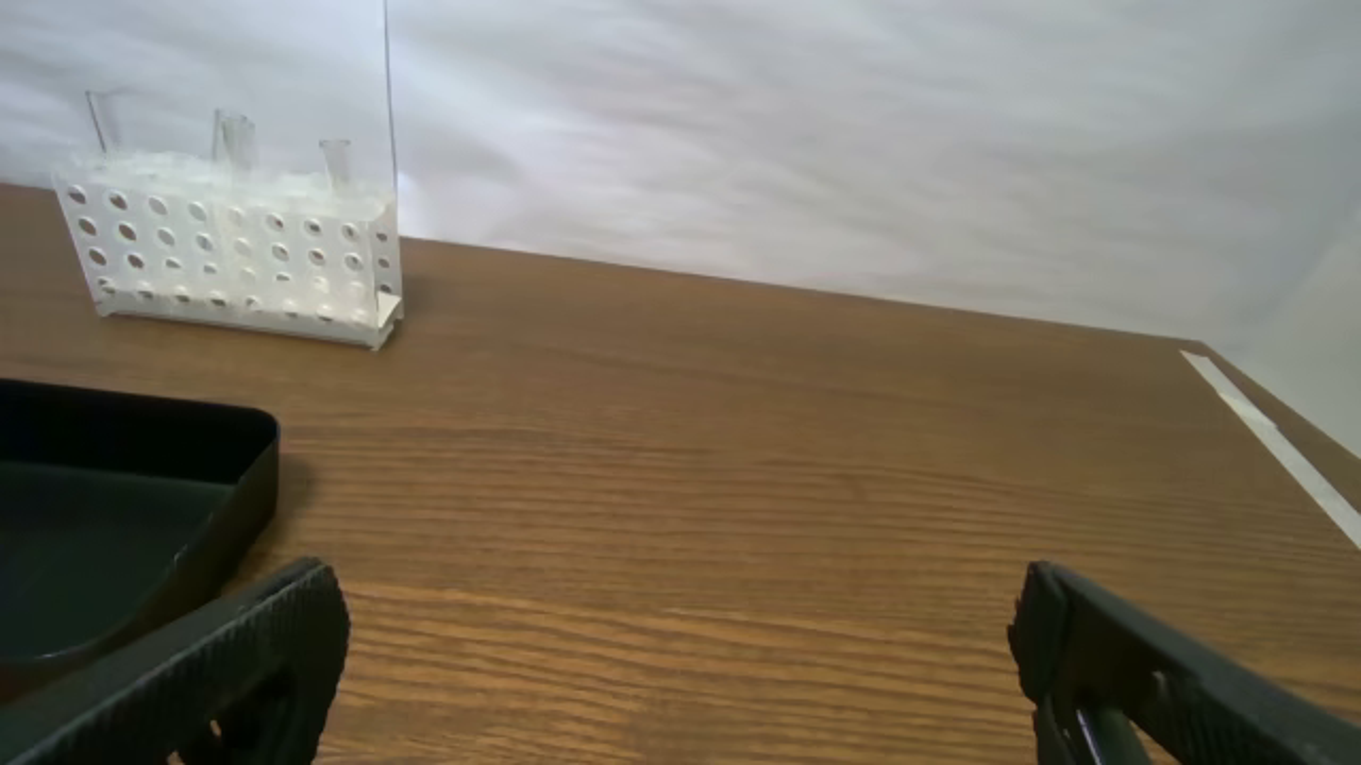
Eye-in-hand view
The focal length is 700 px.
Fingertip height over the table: 17.2 cm
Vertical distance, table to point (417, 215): 2.0 cm
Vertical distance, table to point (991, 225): 8.3 cm
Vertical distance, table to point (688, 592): 0.0 cm
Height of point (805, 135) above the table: 13.4 cm
